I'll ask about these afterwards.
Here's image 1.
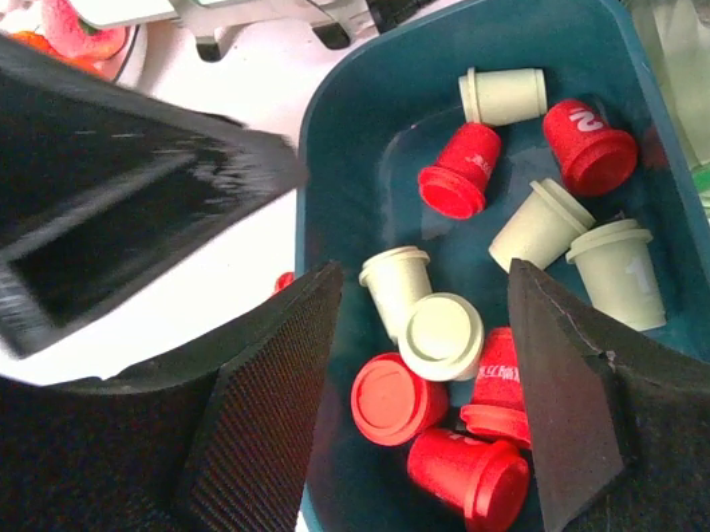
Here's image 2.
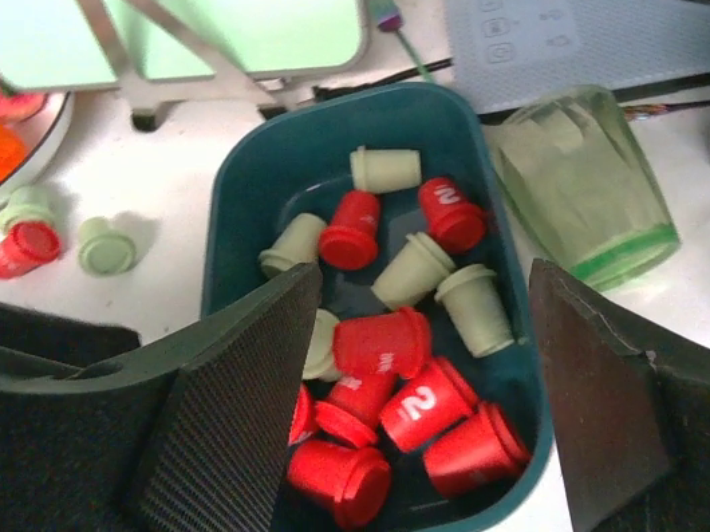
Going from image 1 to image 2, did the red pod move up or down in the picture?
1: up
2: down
2
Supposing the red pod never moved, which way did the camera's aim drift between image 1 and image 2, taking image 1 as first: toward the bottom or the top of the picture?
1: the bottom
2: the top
2
